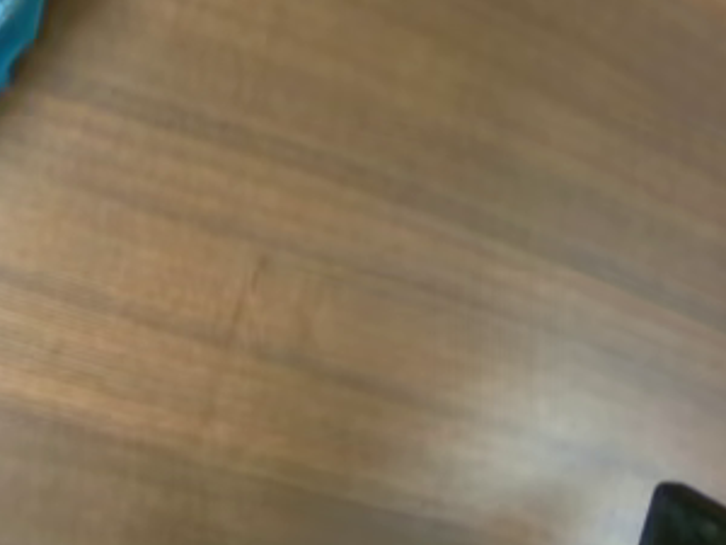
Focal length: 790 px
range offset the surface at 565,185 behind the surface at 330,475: 8.4 cm
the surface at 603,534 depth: 45.5 cm
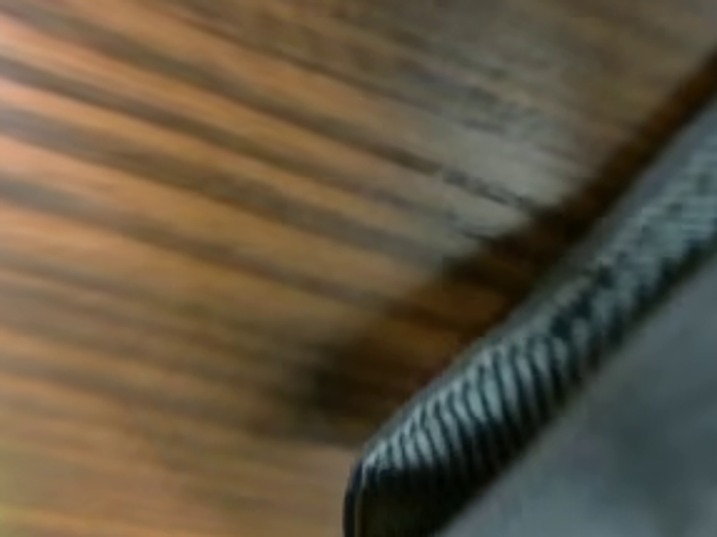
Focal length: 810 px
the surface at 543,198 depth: 6.7 cm
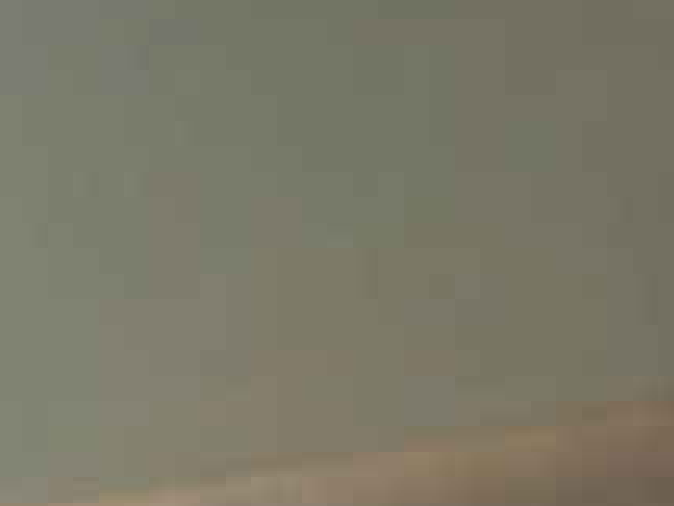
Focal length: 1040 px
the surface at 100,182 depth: 65.0 cm
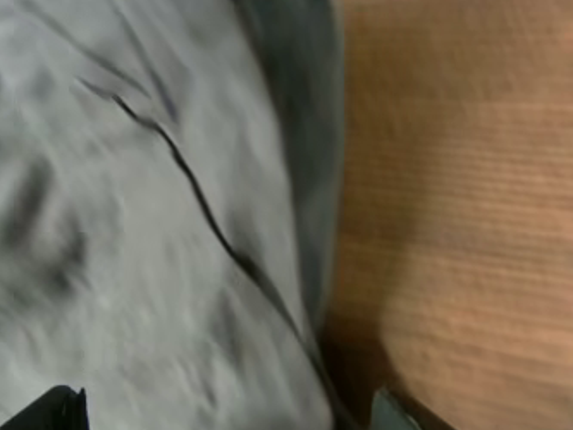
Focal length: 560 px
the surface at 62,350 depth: 13.9 cm
